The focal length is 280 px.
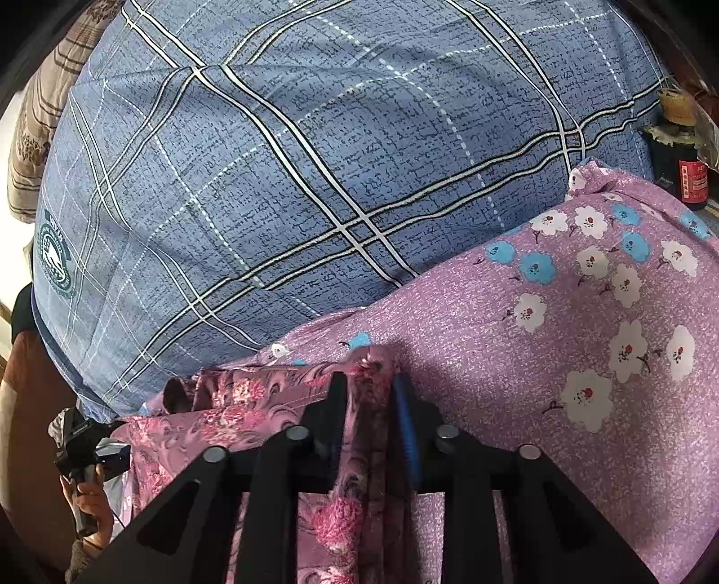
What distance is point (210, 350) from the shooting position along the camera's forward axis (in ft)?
0.75

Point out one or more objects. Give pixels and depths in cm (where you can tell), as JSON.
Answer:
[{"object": "lilac cloth", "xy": [562, 337], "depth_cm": 10.3}, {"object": "red label", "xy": [690, 175]}, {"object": "plaid sheet", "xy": [292, 157], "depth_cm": 13.2}, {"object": "striped pillow", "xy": [50, 112]}]

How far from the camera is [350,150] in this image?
0.13m

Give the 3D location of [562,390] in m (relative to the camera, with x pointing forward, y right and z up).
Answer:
(0.092, 0.086, -0.037)

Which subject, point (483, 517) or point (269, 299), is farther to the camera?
point (269, 299)

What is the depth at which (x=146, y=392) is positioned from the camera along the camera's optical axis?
30.0 centimetres

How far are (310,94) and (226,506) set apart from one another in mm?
174

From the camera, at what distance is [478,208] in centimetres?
14.4

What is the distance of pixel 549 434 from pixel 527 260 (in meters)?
0.09

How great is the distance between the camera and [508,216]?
5.74 inches

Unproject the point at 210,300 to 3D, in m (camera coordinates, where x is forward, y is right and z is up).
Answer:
(0.194, -0.121, 0.003)

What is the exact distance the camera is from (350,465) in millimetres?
91

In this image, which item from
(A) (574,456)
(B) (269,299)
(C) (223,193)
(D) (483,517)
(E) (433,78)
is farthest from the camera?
(B) (269,299)

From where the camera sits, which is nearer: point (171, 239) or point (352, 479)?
point (352, 479)

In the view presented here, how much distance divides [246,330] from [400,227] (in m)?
0.14

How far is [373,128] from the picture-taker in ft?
0.39

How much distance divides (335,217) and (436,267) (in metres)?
0.07

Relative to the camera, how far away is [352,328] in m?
0.18
